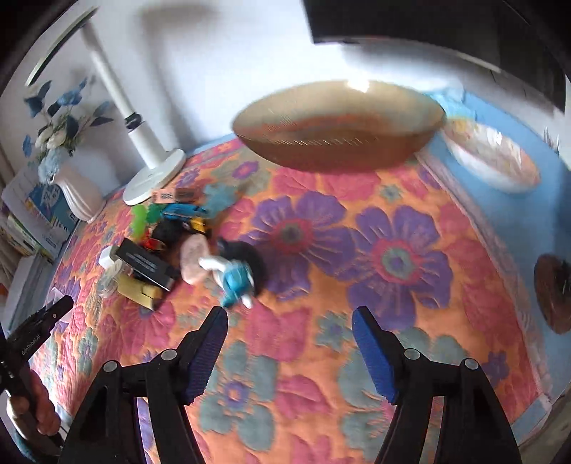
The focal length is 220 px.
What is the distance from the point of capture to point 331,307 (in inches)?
5.88

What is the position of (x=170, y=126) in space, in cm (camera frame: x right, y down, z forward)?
(-26.4, -28.5, 38.5)

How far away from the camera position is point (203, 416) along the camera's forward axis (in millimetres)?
117

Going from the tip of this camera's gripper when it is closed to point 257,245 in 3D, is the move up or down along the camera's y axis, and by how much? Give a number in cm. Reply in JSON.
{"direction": "up", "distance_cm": 4.3}

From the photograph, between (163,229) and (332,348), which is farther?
(163,229)

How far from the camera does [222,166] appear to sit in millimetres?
314

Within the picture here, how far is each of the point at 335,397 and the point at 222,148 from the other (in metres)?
0.393

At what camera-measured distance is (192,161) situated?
0.361 meters

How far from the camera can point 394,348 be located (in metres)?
0.071

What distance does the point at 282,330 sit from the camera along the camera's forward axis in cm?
14.8

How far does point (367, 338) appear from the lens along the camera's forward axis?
0.278 ft

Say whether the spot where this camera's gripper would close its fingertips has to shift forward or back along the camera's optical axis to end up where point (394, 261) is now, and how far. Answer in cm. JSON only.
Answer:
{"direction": "forward", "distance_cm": 2.8}

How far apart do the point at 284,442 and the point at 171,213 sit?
254 mm

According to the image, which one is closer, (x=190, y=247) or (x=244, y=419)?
(x=244, y=419)

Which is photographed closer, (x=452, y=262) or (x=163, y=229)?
(x=452, y=262)

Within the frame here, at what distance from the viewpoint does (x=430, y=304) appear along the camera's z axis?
0.129 m

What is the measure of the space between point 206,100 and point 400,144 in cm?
40.6

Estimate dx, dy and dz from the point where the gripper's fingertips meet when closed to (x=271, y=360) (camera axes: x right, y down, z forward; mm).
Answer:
(-13, 36, 7)

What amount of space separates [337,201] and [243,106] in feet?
1.109

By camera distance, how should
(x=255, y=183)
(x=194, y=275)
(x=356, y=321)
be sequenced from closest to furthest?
(x=356, y=321), (x=194, y=275), (x=255, y=183)

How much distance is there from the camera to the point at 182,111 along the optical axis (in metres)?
0.362

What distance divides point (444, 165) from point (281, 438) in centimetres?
33.0

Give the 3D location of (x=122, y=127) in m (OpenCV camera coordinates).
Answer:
(-0.393, -0.298, 0.345)

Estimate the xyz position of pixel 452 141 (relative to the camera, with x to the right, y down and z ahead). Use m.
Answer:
(0.214, -0.145, 0.199)

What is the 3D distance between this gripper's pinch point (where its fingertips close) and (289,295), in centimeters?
3.4

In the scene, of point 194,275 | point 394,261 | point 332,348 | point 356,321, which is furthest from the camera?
point 194,275

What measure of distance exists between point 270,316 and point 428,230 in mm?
151
